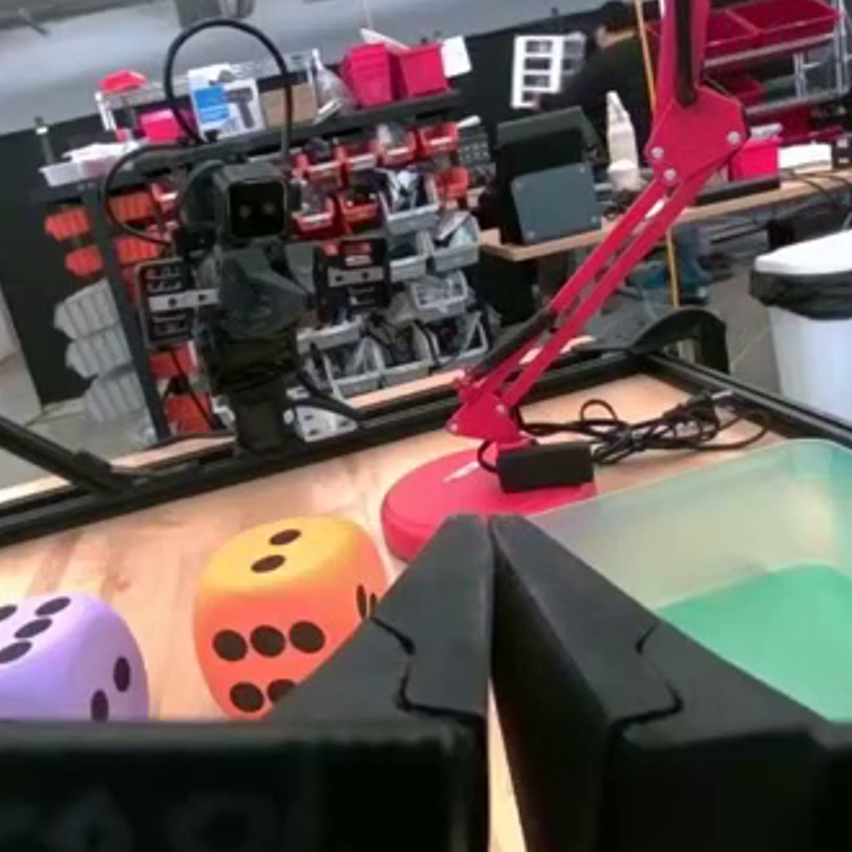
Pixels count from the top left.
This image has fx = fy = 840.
In the left-right direction, the purple die at 47,659 is displaced from the claw by 163 millimeters left.
Projected onto the approach axis, the distance from the fingertips to the orange die at 287,592 comes to 224 millimeters.
Projected onto the approach axis, the distance from the fingertips to the purple die at 47,659 comes to 200 millimeters.
To line up with the orange die at 287,592, the gripper must shift left.
